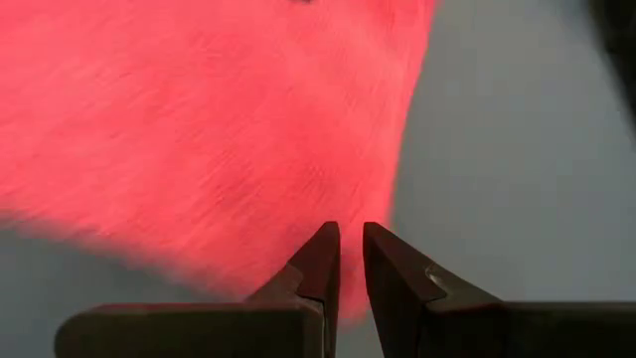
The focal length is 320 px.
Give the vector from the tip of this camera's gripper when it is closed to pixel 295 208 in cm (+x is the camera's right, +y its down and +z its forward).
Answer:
(-2.0, -0.9, 1.3)

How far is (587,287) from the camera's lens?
17.2 centimetres

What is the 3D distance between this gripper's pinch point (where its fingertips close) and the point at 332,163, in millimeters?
34

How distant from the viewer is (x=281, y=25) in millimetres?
131

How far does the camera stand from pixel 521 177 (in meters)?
0.170

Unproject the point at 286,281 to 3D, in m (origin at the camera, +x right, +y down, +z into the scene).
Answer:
(-0.007, 0.020, 0.066)

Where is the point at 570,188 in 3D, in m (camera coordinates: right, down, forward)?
(0.145, 0.004, 0.184)

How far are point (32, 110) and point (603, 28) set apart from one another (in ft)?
1.066

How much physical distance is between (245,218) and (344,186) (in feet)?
0.135

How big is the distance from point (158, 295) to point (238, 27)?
10.1 cm

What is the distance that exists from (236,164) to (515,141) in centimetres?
14.8

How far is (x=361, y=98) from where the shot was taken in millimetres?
140

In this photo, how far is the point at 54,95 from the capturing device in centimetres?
10.3

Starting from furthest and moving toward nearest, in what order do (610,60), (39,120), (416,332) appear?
(610,60) → (39,120) → (416,332)

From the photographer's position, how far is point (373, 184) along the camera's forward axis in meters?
0.136

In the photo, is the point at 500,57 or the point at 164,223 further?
the point at 500,57

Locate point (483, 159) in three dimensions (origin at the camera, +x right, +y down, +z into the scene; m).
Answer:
(0.083, -0.011, 0.162)

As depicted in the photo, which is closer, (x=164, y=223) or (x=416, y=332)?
(x=416, y=332)

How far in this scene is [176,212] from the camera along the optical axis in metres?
0.108

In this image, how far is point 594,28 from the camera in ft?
0.726

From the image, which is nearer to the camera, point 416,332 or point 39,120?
point 416,332

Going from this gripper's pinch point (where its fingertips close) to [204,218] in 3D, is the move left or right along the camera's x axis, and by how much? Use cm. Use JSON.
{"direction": "left", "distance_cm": 5.0}

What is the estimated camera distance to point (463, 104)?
0.538ft

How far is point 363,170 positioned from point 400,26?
0.075m

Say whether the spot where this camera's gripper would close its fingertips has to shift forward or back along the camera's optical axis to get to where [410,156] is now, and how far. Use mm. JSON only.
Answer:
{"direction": "forward", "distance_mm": 36}

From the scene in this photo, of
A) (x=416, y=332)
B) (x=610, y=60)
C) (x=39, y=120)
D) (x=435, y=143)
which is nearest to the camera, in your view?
(x=416, y=332)

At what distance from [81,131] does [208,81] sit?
45mm
